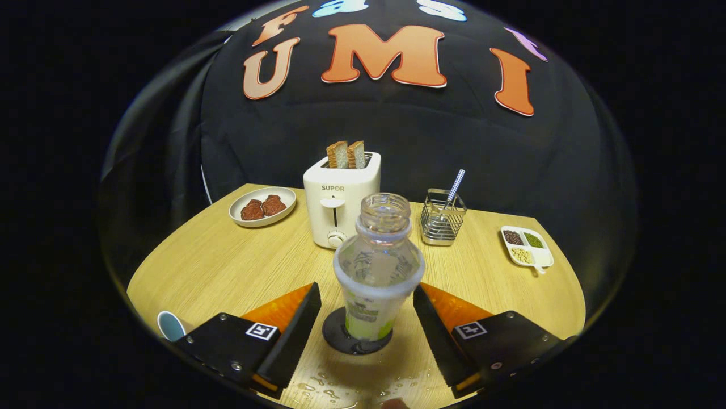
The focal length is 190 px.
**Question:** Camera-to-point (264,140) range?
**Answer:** Somewhere near 0.560 metres.

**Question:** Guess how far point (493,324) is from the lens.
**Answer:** Maybe 0.061 metres.

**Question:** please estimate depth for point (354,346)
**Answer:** Close to 0.150 metres.

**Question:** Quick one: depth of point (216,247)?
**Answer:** About 0.288 metres.

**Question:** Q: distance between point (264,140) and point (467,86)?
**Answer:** Around 0.682 metres.

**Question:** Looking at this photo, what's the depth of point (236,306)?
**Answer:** The camera is 0.188 metres from point (236,306).

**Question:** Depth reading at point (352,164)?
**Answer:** About 0.306 metres from the camera.

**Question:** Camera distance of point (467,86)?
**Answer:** Around 0.309 metres.

